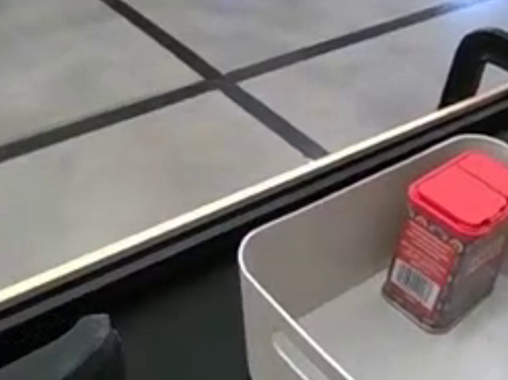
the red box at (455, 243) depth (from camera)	33.6 cm
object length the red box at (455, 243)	10.1 cm
